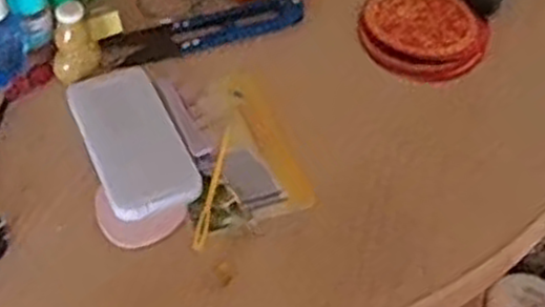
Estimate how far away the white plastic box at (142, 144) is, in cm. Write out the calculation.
Edges: (125, 69), (185, 213)
Actual span ≈ 7.1 cm
Apparent span = √((185 − 125)² + (213 − 69)²) = 156 px
Focal length ≈ 810 px
Depth = focal length × actual span ÷ apparent span = 810 × 7.1 ÷ 156 = 36.9 cm
